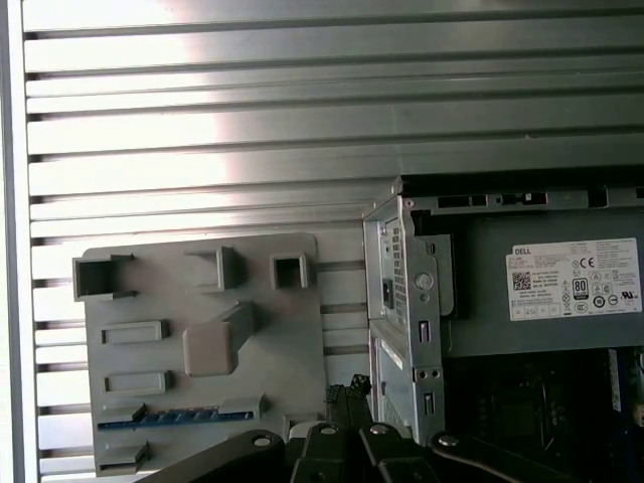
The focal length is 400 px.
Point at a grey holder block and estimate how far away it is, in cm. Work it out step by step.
Pixel: (213, 342)
Edge pixels: (217, 319), (220, 375)
Apparent span = sqrt((220 - 217)**2 + (375 - 319)**2) = 56 px
Physical span ~ 3.2 cm
Distance = focal length * physical span / apparent span = 400 * 3.2 / 56 = 22.9 cm
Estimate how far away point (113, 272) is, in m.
0.370
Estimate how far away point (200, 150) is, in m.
0.382
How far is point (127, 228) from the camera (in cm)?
37.8
